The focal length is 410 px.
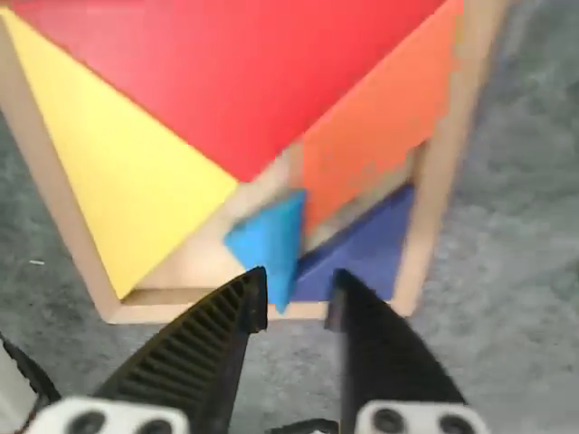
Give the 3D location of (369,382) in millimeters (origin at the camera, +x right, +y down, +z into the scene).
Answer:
(17, 34, 84)

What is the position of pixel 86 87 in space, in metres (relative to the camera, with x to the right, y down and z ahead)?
(-0.053, -0.034, 0.110)

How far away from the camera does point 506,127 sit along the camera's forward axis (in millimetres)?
124

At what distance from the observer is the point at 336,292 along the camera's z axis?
0.119 metres

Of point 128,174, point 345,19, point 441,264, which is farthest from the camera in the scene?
point 441,264

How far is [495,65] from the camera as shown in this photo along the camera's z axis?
0.113 metres

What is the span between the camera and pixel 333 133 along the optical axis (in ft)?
0.390

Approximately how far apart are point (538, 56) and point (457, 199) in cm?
4.9

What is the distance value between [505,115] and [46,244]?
162mm

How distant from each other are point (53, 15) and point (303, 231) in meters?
0.093

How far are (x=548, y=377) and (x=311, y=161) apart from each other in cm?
18.1

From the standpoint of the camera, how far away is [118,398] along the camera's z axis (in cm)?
7.7

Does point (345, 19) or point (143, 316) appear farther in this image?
point (143, 316)

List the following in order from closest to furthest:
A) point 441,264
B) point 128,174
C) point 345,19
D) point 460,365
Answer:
point 345,19 → point 128,174 → point 441,264 → point 460,365

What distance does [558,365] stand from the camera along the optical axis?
202 millimetres

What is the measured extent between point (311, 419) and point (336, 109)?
188mm

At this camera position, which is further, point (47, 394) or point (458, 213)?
point (47, 394)

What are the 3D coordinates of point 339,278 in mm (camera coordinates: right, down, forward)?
(16, 20, 122)

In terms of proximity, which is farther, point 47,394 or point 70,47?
point 47,394

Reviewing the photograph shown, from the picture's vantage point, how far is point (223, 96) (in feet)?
0.367

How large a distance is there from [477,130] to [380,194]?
3.5 centimetres

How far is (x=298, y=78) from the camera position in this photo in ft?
0.357

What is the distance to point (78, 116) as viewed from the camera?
4.54 inches
